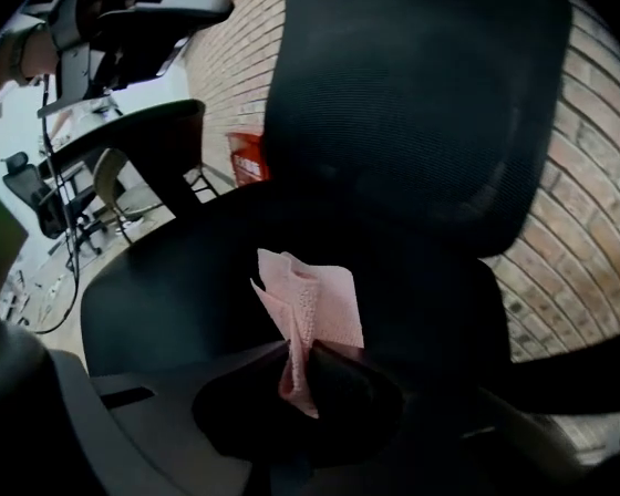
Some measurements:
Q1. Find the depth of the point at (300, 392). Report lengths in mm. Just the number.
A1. 89

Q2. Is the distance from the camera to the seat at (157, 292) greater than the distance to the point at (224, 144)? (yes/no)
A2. no

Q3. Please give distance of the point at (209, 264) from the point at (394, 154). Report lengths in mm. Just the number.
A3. 265

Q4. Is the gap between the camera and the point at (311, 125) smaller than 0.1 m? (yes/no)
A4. no

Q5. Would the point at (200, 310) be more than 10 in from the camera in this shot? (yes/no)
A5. no

